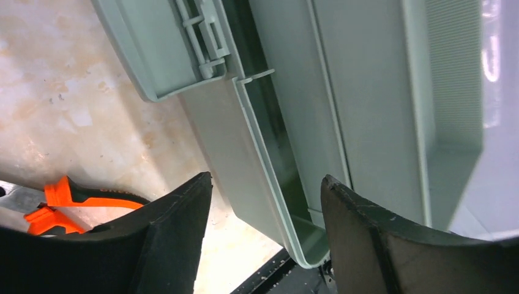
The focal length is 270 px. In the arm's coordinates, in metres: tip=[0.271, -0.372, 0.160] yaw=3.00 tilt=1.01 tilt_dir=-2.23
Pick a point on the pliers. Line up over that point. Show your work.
Pliers: pixel (26, 200)
Going straight down, the gripper lands at: (173, 160)
Offset right in the image ≈ -0.110 m
Offset up in the image ≈ -0.021 m
Image right, in the arm's axes = (cos(yaw), sin(yaw)) = (cos(3.00), sin(3.00)) = (-0.990, 0.141)
Image up, in the arm's axes = (-sin(yaw), cos(yaw)) = (-0.141, -0.990)
Move = offset right × image right + offset up × image up = -0.110 × (-0.990, 0.141) + (-0.021) × (-0.141, -0.990) = (0.112, 0.005) m
Goal = tip + move = (0.271, -0.372) + (0.112, 0.005) = (0.383, -0.367) m
Distance to move = √(0.112² + 0.005²) = 0.112 m
Lined up before the move (within 0.02 m)? 0.112 ≥ 0.02, so no
